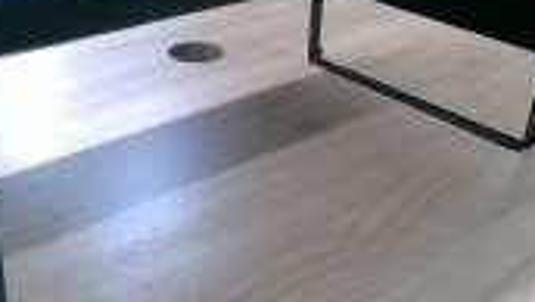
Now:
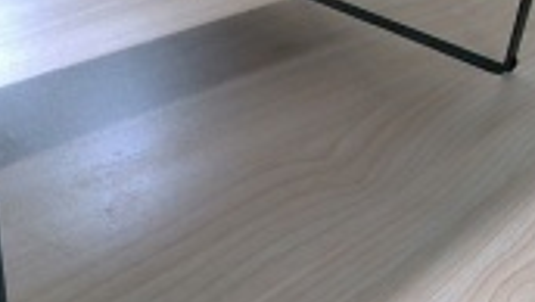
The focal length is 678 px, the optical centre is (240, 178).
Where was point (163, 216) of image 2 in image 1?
[199, 292]
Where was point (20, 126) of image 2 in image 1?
[65, 200]
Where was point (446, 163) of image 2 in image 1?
[467, 241]
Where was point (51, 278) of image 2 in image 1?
out of view
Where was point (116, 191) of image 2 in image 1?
[155, 266]
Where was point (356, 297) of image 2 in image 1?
out of view
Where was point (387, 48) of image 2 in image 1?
[410, 124]
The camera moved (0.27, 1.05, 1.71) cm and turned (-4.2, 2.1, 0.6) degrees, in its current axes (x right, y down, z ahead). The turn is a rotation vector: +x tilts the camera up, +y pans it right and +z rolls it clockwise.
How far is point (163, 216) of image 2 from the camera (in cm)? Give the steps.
In image 1: (199, 292)
Lens distortion: small
Corrected for the turn = (199, 292) rotated by (4.2, -2.1, -0.6) degrees = (175, 242)
Disparity in y = 242 − 216 = 26 px
Pixels from centre = 242 − 178 = 64 px
Depth = (focal length × move down − pixels from centre × move ahead) ÷ disparity = (678 × 1.05 − 64 × 1.71) ÷ 26 = (711.9 − 109.44) ÷ 26 = 602.46 ÷ 26 = 23.2 cm
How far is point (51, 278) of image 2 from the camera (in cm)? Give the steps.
In image 1: out of view, so can't triangulate
Depth by eye ≈ 20.2 cm
